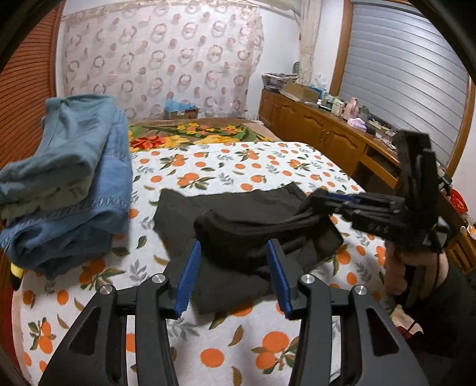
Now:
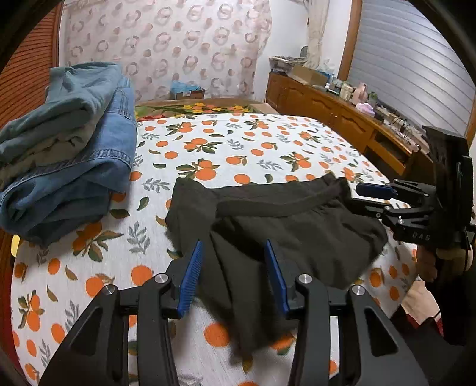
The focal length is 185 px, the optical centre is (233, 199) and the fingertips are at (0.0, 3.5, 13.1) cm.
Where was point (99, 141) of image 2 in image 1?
[98, 188]
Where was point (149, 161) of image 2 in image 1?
[145, 199]
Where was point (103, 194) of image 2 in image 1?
[105, 237]
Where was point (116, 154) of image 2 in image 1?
[114, 202]
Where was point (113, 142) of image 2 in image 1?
[111, 190]
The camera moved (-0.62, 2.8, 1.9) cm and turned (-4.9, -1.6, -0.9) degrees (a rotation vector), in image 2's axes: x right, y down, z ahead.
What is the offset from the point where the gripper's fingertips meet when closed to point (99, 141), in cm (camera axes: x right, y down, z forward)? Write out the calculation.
In image 1: (98, 188)
Lens distortion: too large to triangulate
Depth by eye ≈ 12.9 cm
Right of the camera ≈ -12.3 cm
Down from the camera ≈ -5.4 cm
Offset = (right, down, depth) − fingertips = (-12.3, -5.4, 12.9) − (0.0, 3.5, 13.1) = (-12.3, -8.9, -0.2) cm
Is that point where the fingertips would close? no
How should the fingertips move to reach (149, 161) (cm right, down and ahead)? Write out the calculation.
In image 1: (145, 199)
Lens distortion: too large to triangulate
Depth by eye ≈ 23.5 cm
Right of the camera ≈ -11.7 cm
Down from the camera ≈ -5.3 cm
Offset = (right, down, depth) − fingertips = (-11.7, -5.3, 23.5) − (0.0, 3.5, 13.1) = (-11.7, -8.8, 10.4) cm
Is that point where the fingertips would close? no
